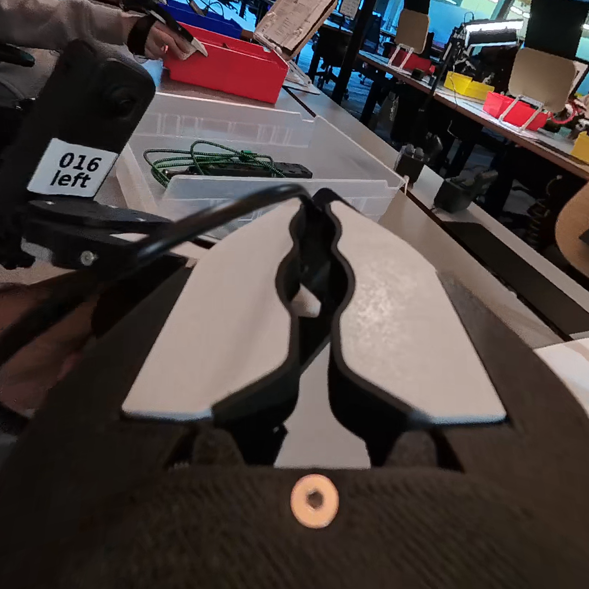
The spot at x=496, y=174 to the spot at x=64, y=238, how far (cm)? They're about 69.2cm apart.
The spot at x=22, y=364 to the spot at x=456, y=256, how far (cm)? They're about 53.2cm apart.
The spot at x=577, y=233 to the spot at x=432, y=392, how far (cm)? They're about 38.1cm apart.
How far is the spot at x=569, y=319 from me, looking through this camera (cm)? I'd say 52.0cm.
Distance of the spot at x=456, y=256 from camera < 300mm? no
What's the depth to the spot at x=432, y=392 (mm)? 71mm from the camera.
